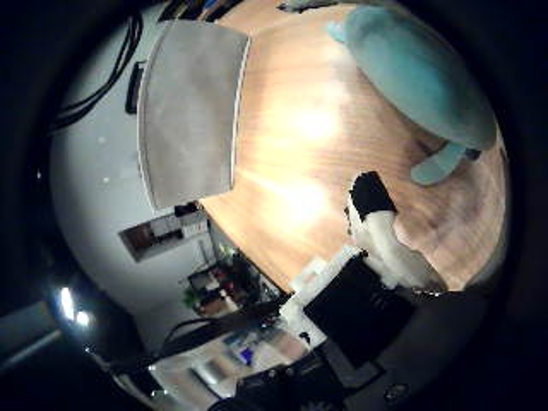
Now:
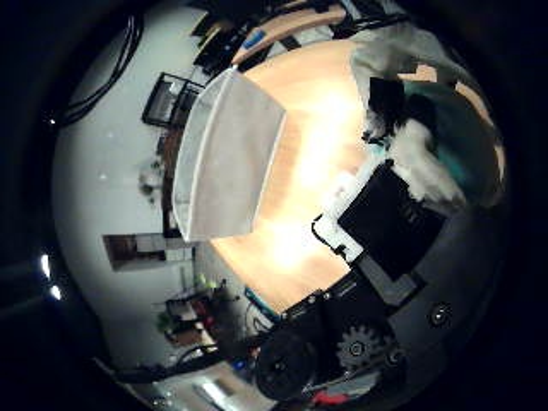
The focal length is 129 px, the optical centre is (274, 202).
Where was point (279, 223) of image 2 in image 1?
[258, 172]
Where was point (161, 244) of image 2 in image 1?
[176, 223]
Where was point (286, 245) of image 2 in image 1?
[270, 200]
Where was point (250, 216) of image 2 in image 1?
[224, 170]
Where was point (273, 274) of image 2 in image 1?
[262, 239]
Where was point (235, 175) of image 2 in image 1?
[188, 120]
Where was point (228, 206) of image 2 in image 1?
[189, 161]
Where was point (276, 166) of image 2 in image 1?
[245, 100]
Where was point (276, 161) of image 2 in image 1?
[245, 94]
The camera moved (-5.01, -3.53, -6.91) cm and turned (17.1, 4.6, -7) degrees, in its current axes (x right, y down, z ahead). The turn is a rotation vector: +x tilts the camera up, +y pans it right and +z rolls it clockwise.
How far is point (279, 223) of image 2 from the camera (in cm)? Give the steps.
Same point in image 1: (258, 172)
Lens distortion: small
With the camera's turn undone = (258, 172) rotated by (-17.1, -4.6, 7) degrees = (249, 209)
Disparity in x = 249 − 279 = -30 px
Pixels from centre = 249 − 274 = -25 px
Depth = (focal length × move right − pixels from centre × move ahead) ÷ disparity = (129 × (-5.01) − (-25) × (-6.91)) ÷ (-30) = (-646.29 − 172.75) ÷ (-30) = -819.04 ÷ (-30) = 27.3 cm
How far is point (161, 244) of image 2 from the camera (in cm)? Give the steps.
Same point in image 1: (176, 223)
Lens distortion: too large to triangulate
Estimated depth ≈ 199.9 cm
